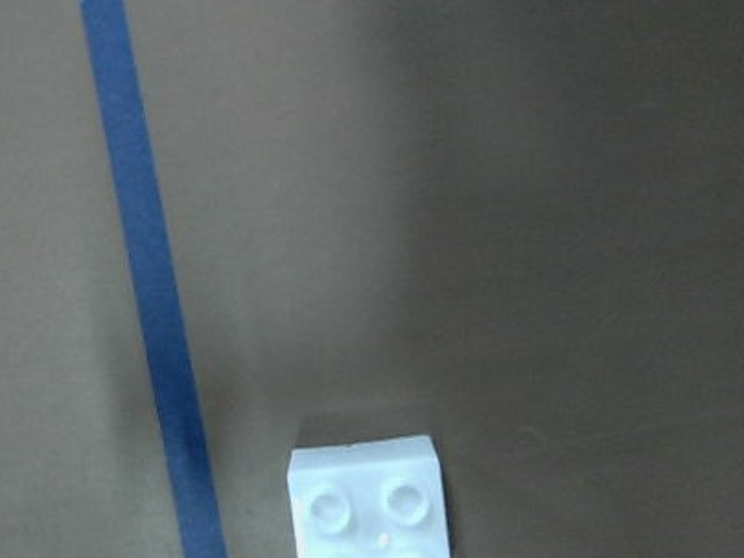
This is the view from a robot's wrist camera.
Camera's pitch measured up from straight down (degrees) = 3
